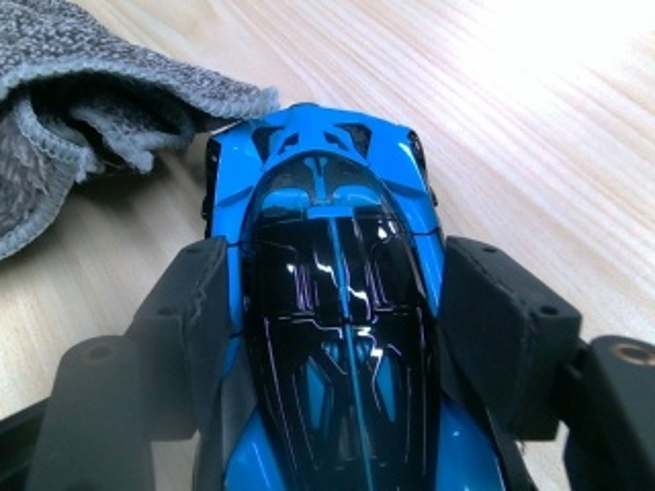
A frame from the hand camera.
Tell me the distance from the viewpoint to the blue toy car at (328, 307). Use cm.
8.5 centimeters.

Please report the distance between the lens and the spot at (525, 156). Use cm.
17.3 centimeters.

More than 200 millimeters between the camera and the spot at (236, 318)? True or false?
False.

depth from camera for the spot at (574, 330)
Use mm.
68 millimeters.

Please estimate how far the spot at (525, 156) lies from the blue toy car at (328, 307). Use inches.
4.9 inches.

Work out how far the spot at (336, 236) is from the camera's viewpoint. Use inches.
3.6 inches.

